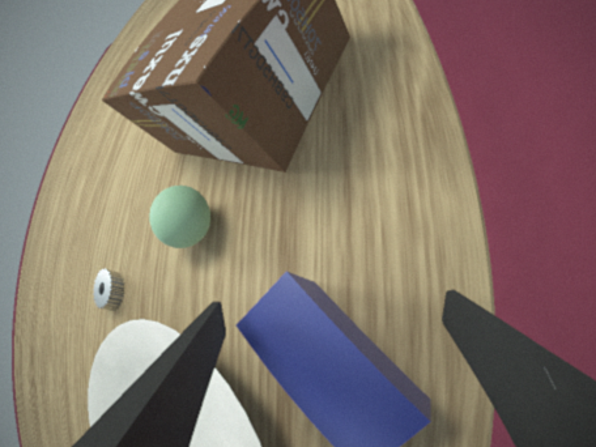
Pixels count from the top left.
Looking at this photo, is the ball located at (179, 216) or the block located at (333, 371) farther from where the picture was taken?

I think the ball.

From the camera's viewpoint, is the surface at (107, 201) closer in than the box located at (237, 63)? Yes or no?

No.

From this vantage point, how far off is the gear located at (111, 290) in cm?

Estimated at 20.0 cm.

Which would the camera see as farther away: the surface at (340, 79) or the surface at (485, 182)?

The surface at (485, 182) is deeper.

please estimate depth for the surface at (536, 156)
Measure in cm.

Around 76.2 cm.

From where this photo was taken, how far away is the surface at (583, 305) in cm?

56.2 cm.

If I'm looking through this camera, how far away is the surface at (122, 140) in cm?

About 30.2 cm.

